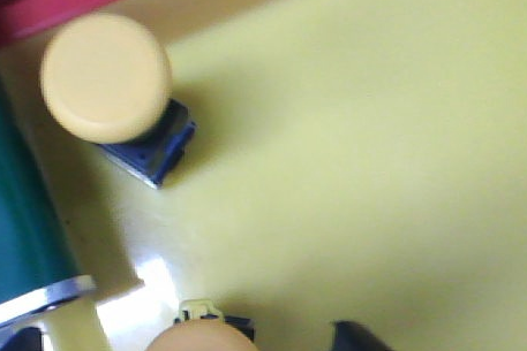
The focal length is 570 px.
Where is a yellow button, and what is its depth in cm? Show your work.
Location: (105, 71)
Endpoints: (59, 31), (152, 124)
Size in pixels = √((152 − 59)² + (124 − 31)²) = 132 px
True size ≈ 3.9 cm
Distance from the camera = focal length × true size / size in pixels = 570 × 3.9 / 132 = 16.8 cm
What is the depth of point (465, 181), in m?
0.235
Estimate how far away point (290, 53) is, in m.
0.246
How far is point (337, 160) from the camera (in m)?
0.240
